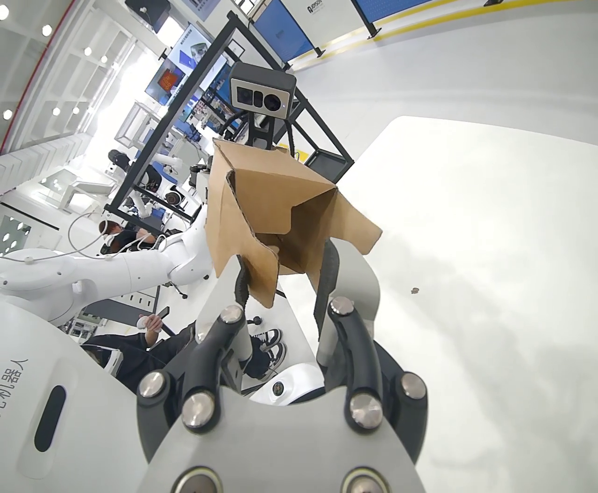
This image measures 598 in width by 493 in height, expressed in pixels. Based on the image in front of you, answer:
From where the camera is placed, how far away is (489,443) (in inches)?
9.89

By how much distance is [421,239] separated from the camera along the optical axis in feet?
1.453

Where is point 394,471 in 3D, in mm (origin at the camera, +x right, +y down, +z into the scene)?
(23, 52, 49)

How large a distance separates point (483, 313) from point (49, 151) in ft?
21.466

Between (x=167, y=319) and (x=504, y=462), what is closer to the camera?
(x=504, y=462)

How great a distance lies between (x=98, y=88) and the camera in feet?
14.027

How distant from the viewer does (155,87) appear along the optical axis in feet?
12.029

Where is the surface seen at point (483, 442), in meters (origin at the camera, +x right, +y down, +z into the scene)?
(0.238, 0.247, 0.256)

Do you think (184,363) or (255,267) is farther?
(255,267)

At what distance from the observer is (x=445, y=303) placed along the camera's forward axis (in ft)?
1.193

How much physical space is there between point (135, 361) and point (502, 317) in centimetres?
128.9

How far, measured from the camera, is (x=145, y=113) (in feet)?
11.019

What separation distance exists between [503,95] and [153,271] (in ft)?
6.250

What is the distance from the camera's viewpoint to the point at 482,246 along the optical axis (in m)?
0.363

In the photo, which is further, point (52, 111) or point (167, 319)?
point (52, 111)

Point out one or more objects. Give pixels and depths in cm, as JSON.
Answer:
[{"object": "grey metal plate", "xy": [280, 447], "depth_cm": 5.3}]

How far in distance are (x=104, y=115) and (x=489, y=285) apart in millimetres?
6470

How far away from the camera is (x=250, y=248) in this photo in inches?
4.84
